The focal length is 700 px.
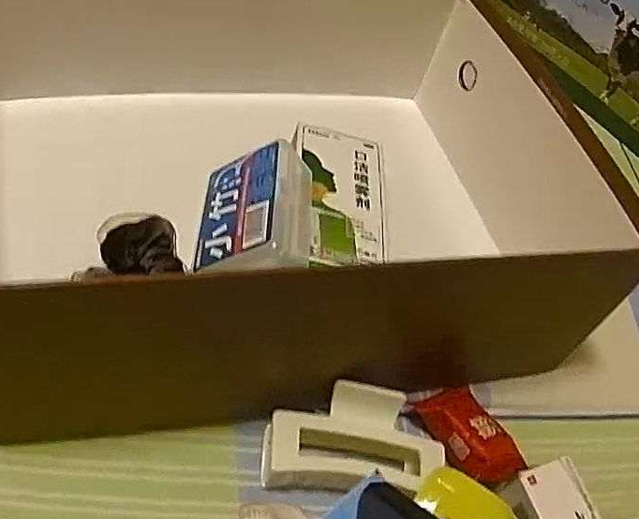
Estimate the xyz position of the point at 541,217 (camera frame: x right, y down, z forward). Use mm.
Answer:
(142, -28, 431)

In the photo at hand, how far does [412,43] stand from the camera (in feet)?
1.657

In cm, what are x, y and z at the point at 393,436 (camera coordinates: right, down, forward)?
(3.7, 8.4, 33.2)

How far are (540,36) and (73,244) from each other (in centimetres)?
49.4

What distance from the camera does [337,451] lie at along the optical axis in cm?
33.0

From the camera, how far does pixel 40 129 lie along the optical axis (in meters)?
0.420

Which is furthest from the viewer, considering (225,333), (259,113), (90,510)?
(259,113)

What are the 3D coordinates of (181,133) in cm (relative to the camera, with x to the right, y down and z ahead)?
(-8.9, -8.4, 45.4)

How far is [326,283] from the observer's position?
0.843ft

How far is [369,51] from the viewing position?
1.639ft

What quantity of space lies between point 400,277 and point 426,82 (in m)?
0.305

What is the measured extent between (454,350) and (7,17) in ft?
1.050

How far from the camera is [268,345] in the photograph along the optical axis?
282mm

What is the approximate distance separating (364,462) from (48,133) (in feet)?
0.918

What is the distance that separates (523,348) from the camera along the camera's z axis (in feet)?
1.225

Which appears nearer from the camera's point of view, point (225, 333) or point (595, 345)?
point (225, 333)

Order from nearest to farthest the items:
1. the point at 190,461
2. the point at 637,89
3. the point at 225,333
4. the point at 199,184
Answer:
the point at 225,333, the point at 190,461, the point at 199,184, the point at 637,89

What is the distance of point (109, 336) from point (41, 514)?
0.102 m

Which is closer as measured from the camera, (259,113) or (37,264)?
(37,264)

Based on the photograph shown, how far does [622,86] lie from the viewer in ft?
1.993

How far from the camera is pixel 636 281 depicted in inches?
13.97

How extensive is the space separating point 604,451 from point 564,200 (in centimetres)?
15.3

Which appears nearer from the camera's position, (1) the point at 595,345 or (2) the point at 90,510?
(2) the point at 90,510
